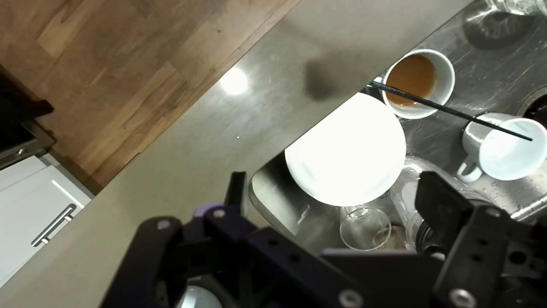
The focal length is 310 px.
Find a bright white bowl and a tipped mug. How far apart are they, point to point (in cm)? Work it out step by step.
Bright white bowl: at (345, 149), depth ≈ 43.5 cm
Tipped mug: at (510, 149), depth ≈ 42.4 cm
Gap in the image plane ≈ 22.0 cm
Depth gap = 43.5 - 42.4 = 1.1 cm
Total distance = sqrt(gap in the image plane^2 + depth gap^2) = sqrt(22.0^2 + 1.1^2) = 22.0 cm
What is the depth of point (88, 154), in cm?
139.2
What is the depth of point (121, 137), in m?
1.347
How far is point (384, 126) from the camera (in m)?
0.416
